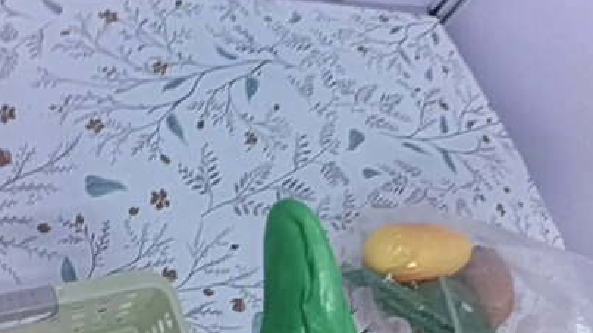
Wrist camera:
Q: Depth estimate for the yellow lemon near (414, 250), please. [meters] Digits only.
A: 0.399
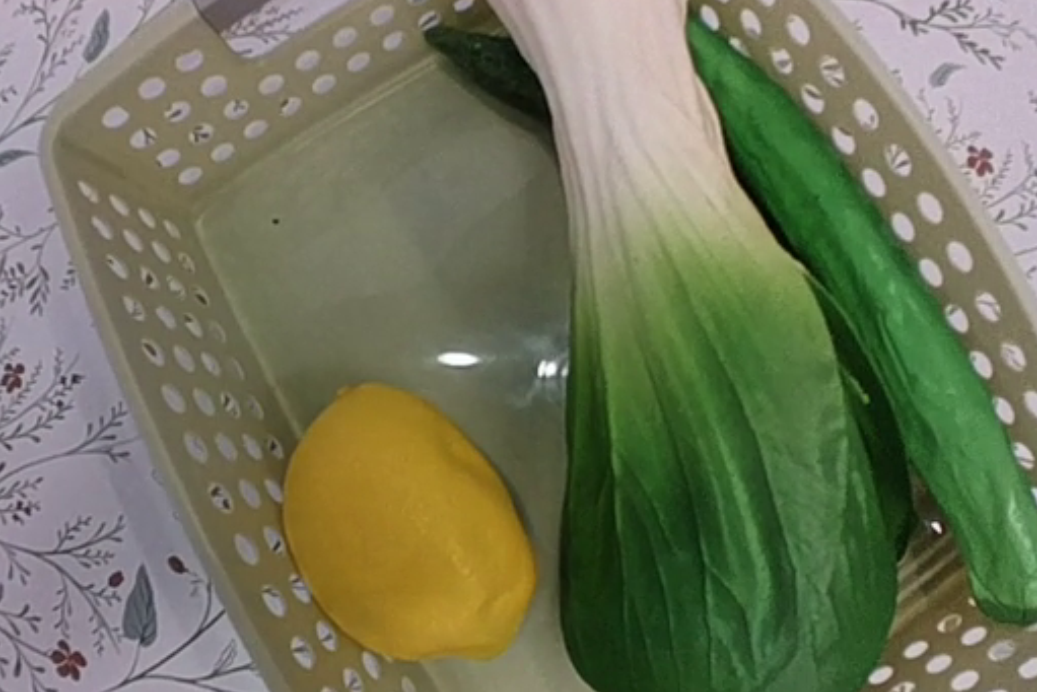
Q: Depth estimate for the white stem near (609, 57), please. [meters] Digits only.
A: 0.154
